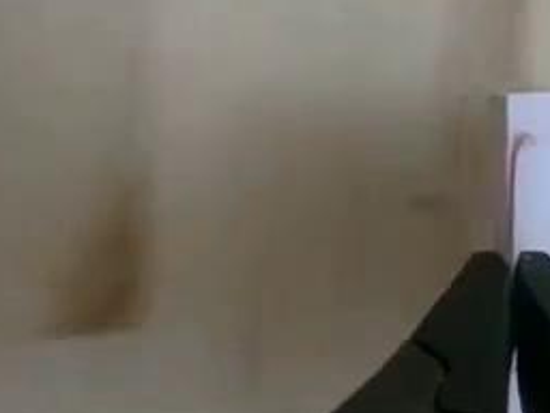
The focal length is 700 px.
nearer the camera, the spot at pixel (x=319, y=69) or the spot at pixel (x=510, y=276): The spot at pixel (x=510, y=276).
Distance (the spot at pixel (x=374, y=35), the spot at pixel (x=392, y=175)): 1.4 inches.
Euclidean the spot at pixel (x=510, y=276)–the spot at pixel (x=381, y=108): 3.4 inches.
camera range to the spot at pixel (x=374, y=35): 6.5 inches.
